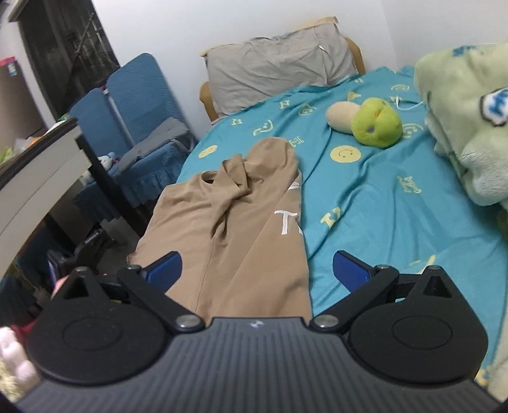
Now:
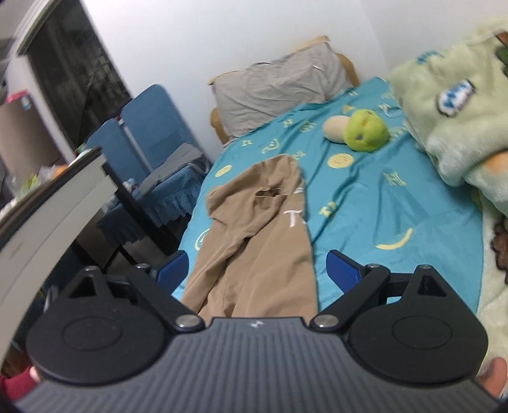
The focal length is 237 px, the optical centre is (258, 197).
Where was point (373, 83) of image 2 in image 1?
[380, 73]
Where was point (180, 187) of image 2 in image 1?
[161, 165]
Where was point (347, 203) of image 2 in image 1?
[354, 209]
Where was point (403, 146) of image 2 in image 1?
[419, 147]
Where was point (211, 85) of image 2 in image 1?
[204, 57]
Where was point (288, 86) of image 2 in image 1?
[289, 64]
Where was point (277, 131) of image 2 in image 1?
[272, 112]
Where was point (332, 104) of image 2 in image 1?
[335, 89]
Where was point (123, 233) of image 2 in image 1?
[99, 211]
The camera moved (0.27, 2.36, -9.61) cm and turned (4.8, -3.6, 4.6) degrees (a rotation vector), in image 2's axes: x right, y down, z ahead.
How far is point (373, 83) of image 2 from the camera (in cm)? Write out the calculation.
Match in image 1: (380, 73)
Lens distortion: too large to triangulate
Estimated depth ~ 96.4 cm
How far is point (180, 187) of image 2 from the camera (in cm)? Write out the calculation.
Match in image 1: (161, 165)
Lens distortion: too large to triangulate
Estimated depth ~ 117.1 cm
